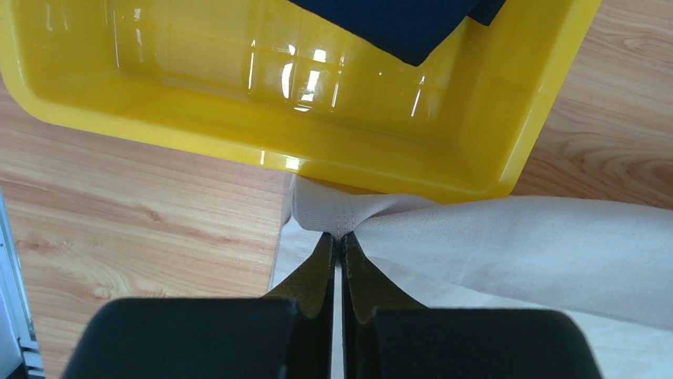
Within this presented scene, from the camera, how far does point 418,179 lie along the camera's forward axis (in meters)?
0.171

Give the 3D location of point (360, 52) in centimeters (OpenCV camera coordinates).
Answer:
(1.2, -8.3, 20.2)

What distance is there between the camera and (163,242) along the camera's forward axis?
26.9 cm

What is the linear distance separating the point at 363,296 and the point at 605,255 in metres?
0.183

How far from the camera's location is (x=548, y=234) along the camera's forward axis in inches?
7.06

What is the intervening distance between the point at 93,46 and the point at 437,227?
21.7 centimetres

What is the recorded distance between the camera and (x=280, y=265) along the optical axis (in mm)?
269

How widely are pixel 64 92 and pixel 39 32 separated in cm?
2.8

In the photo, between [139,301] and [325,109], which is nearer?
[139,301]

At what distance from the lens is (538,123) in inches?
6.10

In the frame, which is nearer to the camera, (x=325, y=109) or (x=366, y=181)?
(x=366, y=181)

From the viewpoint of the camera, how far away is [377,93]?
0.693 feet

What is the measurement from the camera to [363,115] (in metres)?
0.217

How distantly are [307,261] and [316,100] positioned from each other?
13.6 centimetres

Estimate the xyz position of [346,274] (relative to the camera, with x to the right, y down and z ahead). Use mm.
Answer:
(1, 23, 95)

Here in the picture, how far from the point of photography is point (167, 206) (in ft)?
0.834

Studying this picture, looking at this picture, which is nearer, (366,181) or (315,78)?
(366,181)
